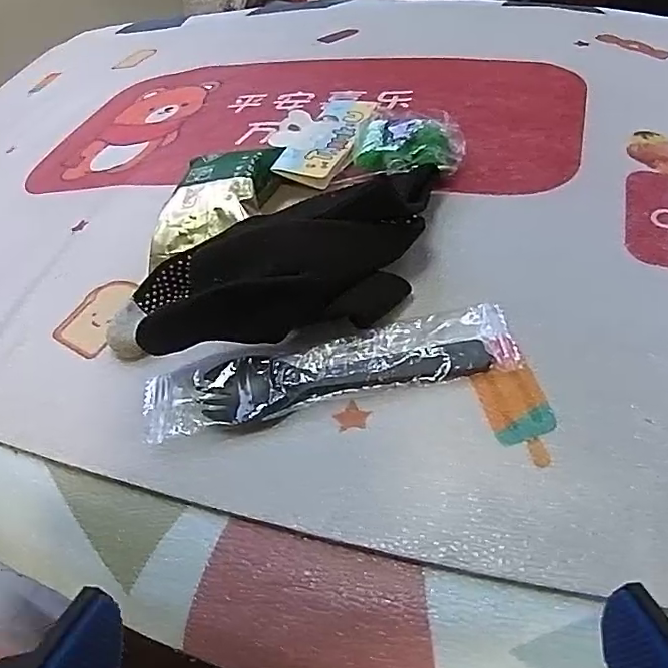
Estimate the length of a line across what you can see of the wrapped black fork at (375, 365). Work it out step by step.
Real size ≈ 14.3 cm
Opposite edges: (143, 410), (514, 339)
Apparent size = √((514 - 143)² + (410 - 339)²) = 378 px
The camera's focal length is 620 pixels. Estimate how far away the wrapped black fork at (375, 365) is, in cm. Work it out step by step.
Depth = focal length × real size / apparent size = 620 × 14.3 / 378 = 23.5 cm
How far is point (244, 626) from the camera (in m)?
0.181
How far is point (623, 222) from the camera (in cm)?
24.9
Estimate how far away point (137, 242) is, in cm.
29.9
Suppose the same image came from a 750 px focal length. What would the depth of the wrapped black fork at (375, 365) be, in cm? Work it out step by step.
Depth = focal length × real size / apparent size = 750 × 14.3 / 378 = 28.4 cm
